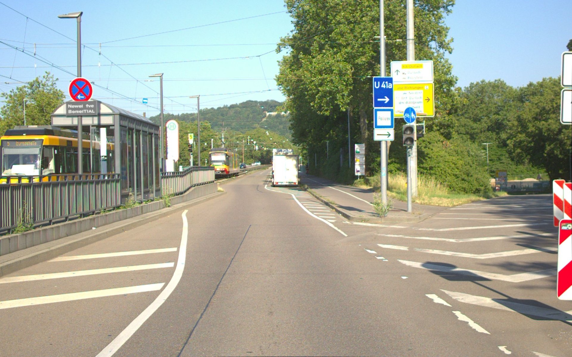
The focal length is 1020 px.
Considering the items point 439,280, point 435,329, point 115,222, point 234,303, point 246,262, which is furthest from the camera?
point 115,222

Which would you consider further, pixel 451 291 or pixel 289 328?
pixel 451 291

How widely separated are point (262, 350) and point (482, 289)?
18.6ft

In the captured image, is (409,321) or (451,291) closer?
(409,321)

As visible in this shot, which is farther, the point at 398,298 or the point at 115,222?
the point at 115,222

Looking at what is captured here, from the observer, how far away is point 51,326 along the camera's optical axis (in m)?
10.5

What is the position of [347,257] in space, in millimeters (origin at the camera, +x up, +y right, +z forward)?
(-1547, 1185, 19173)

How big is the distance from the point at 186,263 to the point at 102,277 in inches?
109

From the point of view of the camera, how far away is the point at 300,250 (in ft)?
69.7

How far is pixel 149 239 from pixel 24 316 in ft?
41.9

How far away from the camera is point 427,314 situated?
11496 mm

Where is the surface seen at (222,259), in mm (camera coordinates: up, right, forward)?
(-1547, -1136, 18667)

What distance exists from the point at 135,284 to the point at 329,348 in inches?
227

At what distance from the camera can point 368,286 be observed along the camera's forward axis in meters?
14.4

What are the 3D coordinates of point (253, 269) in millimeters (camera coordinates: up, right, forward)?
(-1559, -511, 16941)

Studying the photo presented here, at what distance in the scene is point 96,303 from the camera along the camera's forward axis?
12.4 metres

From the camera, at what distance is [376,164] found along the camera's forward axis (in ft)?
244

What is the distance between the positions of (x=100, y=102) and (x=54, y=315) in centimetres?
1278

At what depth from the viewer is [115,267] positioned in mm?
17169

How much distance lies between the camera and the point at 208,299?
12912 millimetres

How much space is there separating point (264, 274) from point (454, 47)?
5041cm

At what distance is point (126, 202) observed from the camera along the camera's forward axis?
1062 inches

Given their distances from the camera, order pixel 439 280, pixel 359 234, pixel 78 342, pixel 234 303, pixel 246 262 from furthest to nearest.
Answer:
pixel 359 234 → pixel 246 262 → pixel 439 280 → pixel 234 303 → pixel 78 342
